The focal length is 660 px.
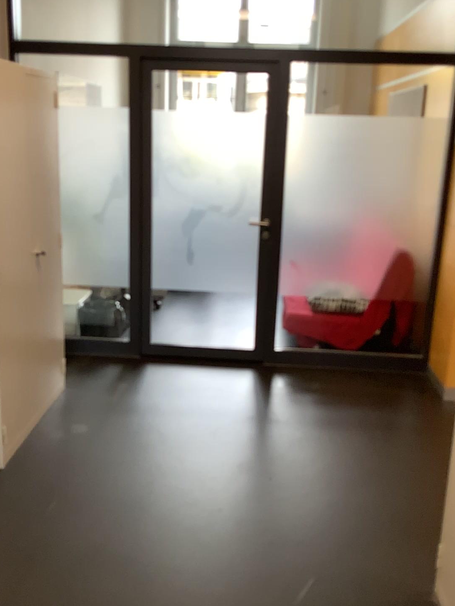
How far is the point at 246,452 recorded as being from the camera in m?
3.43

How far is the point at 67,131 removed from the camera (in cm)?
443

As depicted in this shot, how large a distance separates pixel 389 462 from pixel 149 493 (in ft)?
4.02

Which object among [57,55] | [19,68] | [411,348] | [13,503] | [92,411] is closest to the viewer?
[13,503]

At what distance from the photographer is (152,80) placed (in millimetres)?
4346

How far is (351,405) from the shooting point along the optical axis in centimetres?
407

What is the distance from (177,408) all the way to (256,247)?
1280 millimetres

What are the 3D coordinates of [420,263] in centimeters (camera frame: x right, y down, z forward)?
(132, -27, 452)

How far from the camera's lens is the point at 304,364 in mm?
4647

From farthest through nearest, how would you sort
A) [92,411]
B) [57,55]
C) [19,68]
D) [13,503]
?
[57,55] > [92,411] > [19,68] > [13,503]

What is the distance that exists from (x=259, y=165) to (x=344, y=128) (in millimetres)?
612

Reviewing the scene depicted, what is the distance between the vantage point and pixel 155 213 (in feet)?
14.9

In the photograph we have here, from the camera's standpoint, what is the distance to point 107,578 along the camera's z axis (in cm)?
247

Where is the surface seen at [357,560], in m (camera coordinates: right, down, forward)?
(0.51, 1.01, 2.62)

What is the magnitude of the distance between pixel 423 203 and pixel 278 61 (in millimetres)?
1340

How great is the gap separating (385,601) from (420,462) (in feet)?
3.55

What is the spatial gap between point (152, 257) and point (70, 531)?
2.29 m

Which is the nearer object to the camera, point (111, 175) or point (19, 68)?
point (19, 68)

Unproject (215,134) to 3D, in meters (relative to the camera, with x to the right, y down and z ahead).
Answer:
(-0.08, -1.13, 4.40)

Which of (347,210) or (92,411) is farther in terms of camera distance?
(347,210)

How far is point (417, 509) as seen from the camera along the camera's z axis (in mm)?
2968

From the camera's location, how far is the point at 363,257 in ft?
14.9

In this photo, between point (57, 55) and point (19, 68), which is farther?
point (57, 55)
